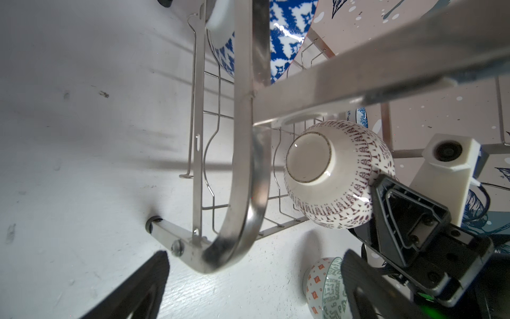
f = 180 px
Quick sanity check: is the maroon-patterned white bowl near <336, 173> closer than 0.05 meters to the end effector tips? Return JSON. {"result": false}
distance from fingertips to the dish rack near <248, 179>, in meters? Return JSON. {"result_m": 0.049}
